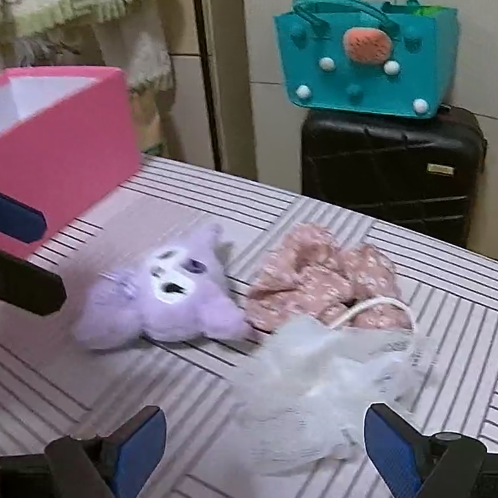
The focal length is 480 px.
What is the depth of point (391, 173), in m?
0.850
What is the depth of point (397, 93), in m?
0.780
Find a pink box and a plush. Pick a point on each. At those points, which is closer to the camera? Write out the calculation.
Pink box: pixel (46, 135), depth ≈ 33.9 cm
Plush: pixel (175, 298), depth ≈ 27.1 cm
Comparison: 27.1 < 33.9
Answer: plush
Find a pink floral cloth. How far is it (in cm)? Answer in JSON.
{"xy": [315, 277], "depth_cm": 28.1}
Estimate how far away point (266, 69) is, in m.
1.040
